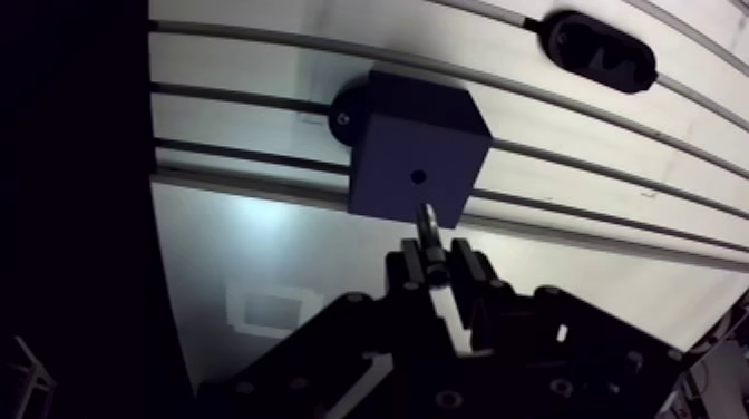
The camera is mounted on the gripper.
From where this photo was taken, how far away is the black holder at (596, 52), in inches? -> 9.2 inches.
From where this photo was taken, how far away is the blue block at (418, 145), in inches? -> 9.7 inches.
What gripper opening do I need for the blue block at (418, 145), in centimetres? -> About 7.7 centimetres.
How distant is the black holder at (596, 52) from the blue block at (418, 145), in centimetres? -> 13.9 centimetres or so.
